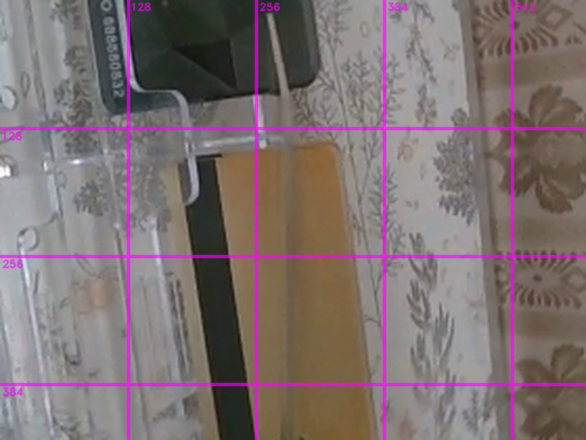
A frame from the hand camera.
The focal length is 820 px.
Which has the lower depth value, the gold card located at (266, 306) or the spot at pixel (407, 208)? The gold card located at (266, 306).
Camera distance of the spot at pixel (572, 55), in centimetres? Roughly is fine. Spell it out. Forty-three centimetres.
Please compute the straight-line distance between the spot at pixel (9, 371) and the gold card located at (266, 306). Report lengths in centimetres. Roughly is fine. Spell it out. Ten centimetres.
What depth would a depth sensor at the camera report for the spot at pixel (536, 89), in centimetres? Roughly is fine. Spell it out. Forty-five centimetres.
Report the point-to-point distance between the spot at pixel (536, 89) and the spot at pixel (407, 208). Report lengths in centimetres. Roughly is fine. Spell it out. Eleven centimetres.
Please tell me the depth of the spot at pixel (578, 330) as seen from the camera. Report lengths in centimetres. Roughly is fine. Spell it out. Forty-five centimetres.
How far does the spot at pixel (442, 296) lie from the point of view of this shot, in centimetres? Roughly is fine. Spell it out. Forty-two centimetres.
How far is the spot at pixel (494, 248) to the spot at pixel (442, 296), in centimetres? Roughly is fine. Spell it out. Eight centimetres.
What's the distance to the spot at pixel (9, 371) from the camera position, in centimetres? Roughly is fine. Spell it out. Twenty-six centimetres.
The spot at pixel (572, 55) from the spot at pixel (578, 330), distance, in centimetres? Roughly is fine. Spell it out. Fifteen centimetres.
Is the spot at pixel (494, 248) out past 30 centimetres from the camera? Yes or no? Yes.
